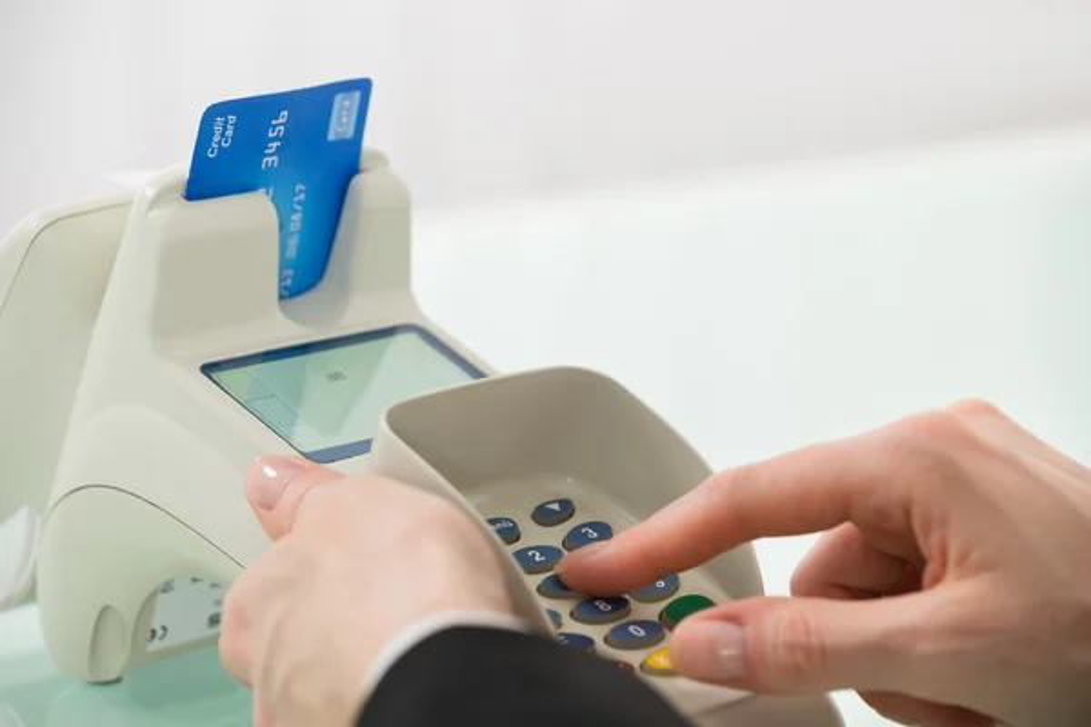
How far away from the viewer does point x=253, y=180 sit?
64.3 centimetres

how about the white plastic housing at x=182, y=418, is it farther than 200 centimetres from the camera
No

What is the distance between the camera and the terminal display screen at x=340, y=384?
64.0 centimetres

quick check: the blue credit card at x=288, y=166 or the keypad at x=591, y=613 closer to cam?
The keypad

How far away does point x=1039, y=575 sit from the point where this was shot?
51.6 centimetres

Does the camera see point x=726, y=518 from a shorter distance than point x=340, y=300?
Yes

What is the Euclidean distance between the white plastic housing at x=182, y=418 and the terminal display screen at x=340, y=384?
4.7 centimetres

